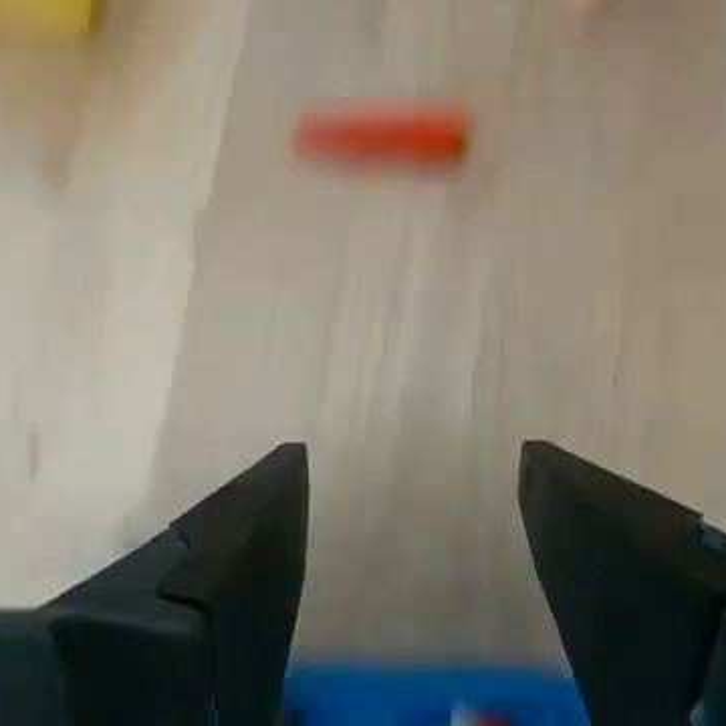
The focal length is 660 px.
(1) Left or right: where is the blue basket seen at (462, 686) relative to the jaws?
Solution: Right.
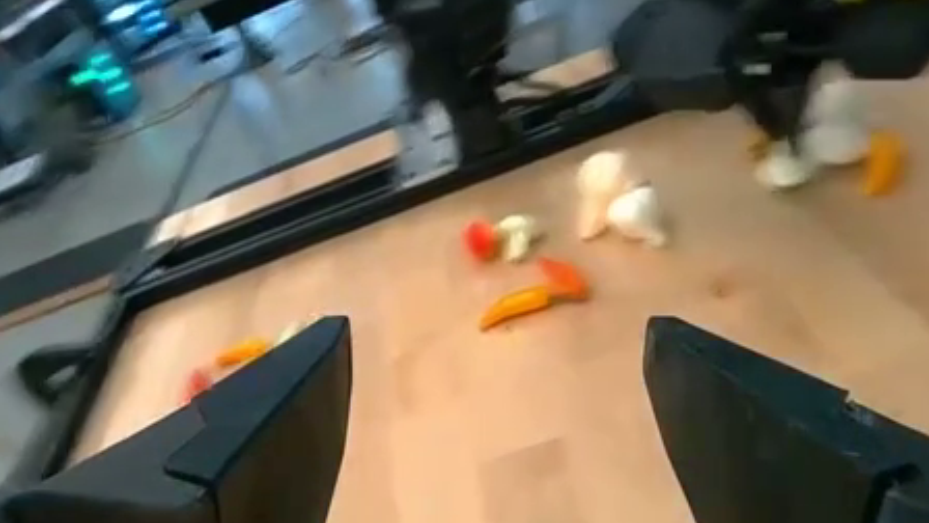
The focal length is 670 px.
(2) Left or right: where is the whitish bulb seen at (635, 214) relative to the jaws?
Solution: Right.
